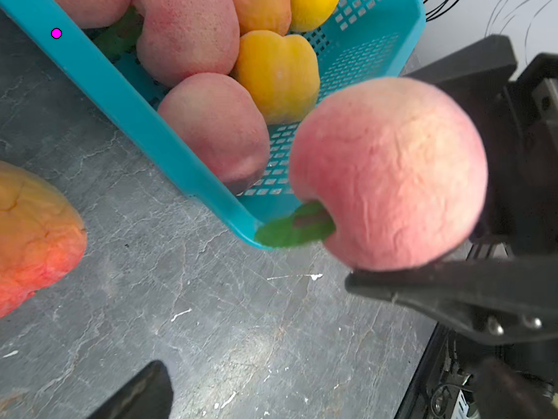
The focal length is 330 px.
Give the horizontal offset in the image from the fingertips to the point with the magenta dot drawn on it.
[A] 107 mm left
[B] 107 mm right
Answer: A
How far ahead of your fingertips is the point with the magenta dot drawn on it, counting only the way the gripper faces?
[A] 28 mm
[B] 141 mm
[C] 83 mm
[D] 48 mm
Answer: C
